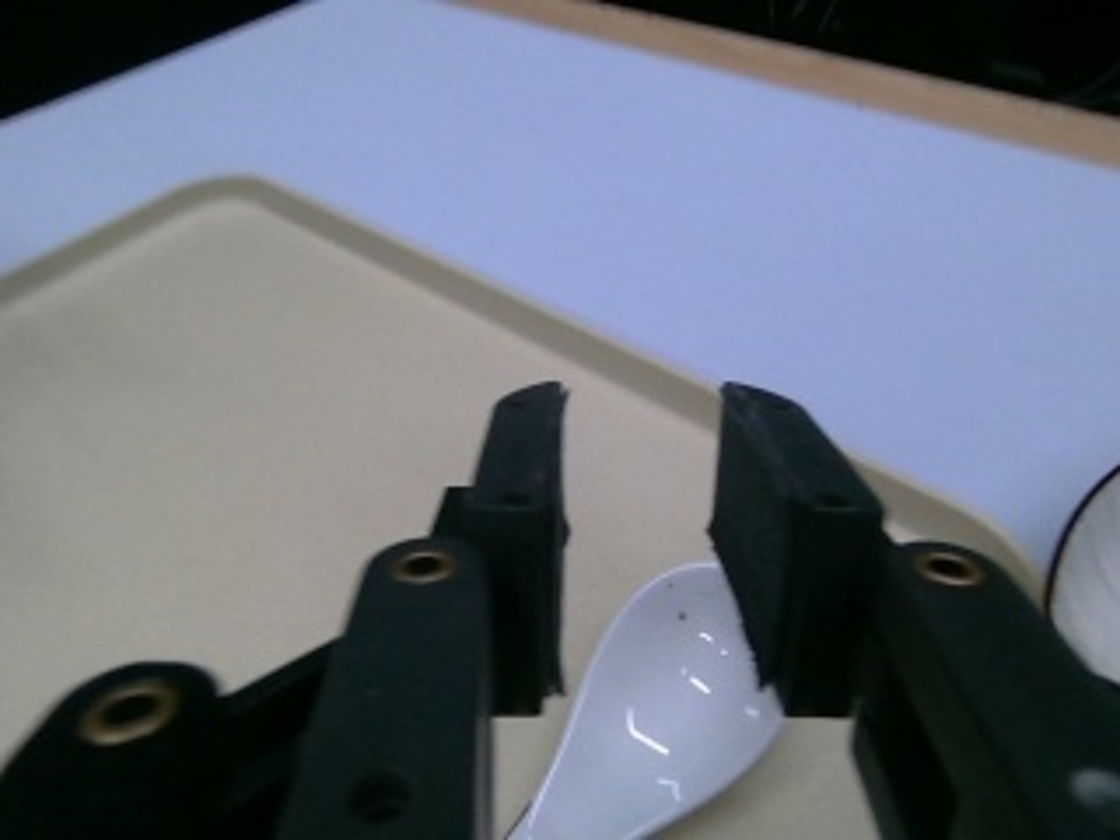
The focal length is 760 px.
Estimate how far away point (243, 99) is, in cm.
43.5
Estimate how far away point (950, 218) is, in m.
0.311
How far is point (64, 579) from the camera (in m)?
0.216
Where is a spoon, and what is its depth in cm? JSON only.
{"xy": [677, 722], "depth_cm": 17.6}
